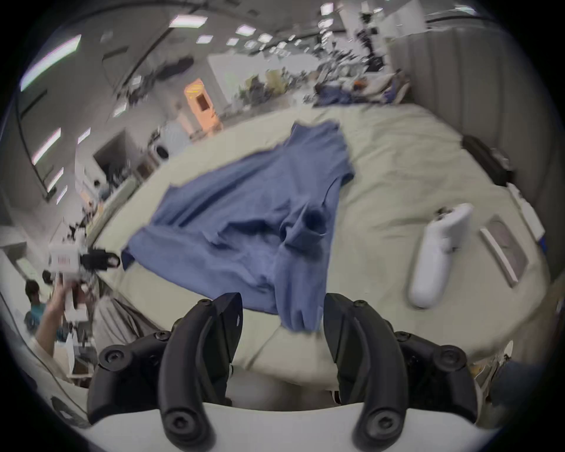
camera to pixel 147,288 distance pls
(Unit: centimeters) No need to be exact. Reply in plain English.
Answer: The z-distance from the camera to pixel 147,288 is 26 cm.
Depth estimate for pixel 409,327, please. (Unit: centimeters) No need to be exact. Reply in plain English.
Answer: Seen from the camera, pixel 409,327 lies at a depth of 11 cm.
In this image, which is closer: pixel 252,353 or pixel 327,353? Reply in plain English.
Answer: Comparing how far pixel 252,353 and pixel 327,353 are from the camera, the nearer is pixel 327,353.
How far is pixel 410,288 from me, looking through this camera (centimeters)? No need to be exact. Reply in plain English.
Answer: Pixel 410,288 lies at roughly 13 cm from the camera.
